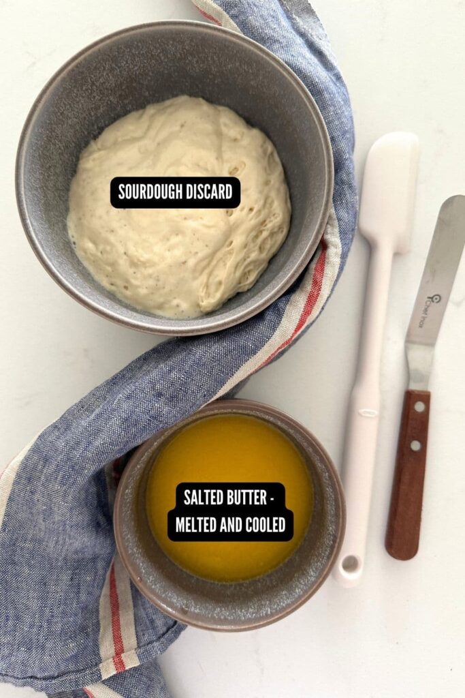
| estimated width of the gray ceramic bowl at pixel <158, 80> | 167 mm |
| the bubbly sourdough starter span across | 121 mm |
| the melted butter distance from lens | 542 mm |
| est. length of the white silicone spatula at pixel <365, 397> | 280 mm |
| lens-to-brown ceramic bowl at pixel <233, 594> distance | 544 mm |
